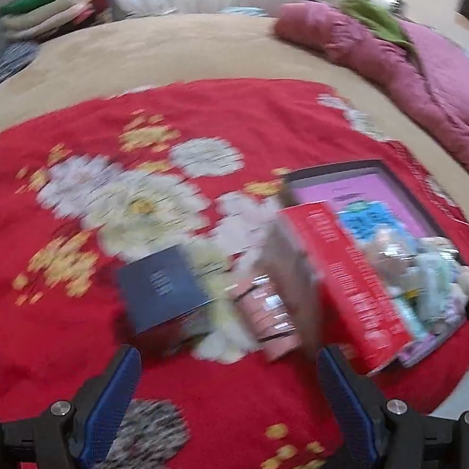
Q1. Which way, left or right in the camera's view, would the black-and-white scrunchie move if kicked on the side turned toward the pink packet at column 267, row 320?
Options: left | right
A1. left

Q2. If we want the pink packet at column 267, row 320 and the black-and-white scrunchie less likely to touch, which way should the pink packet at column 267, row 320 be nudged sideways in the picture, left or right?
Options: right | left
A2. right

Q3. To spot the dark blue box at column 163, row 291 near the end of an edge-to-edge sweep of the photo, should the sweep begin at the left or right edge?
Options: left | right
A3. right

